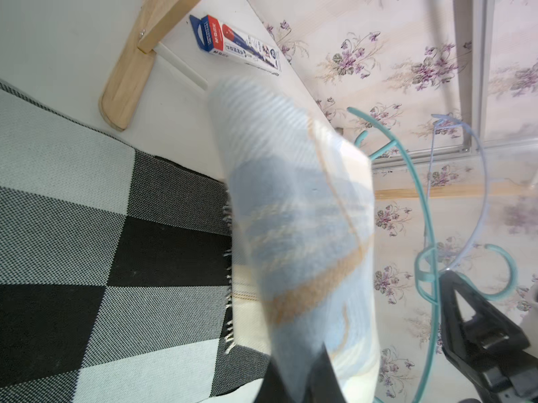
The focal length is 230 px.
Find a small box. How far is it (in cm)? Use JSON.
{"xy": [222, 39], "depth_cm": 37.7}
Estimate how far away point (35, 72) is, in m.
0.215
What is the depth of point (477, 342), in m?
0.238
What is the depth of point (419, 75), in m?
0.580
